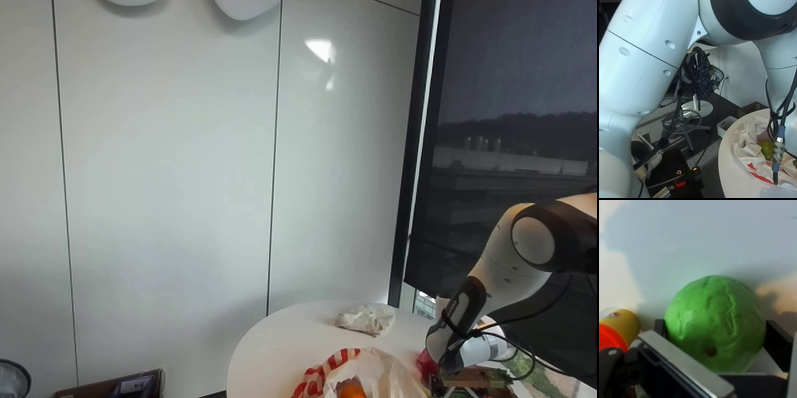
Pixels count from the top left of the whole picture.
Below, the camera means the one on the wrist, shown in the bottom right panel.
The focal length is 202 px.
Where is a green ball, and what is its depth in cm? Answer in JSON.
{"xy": [717, 318], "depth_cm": 12.8}
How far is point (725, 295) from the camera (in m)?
0.135
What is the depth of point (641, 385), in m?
0.116
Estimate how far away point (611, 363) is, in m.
0.095
